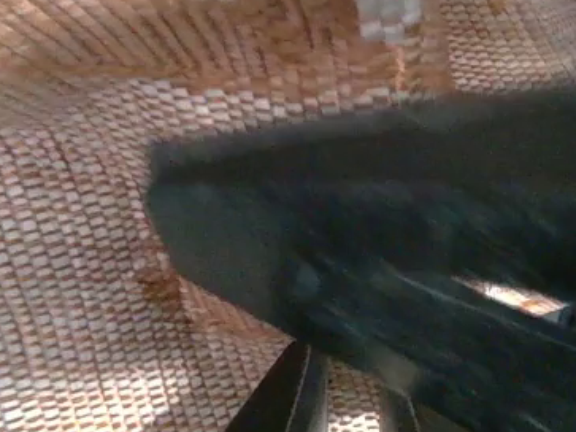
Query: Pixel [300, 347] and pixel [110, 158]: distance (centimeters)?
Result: 4.2 cm.
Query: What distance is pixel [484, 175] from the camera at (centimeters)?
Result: 4.0 cm.
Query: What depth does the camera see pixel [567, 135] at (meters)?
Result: 0.036 m.
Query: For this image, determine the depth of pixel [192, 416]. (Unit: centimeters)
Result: 10.4 cm.
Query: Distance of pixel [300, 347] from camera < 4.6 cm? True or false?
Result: False.
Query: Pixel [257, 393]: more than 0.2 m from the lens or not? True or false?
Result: False.
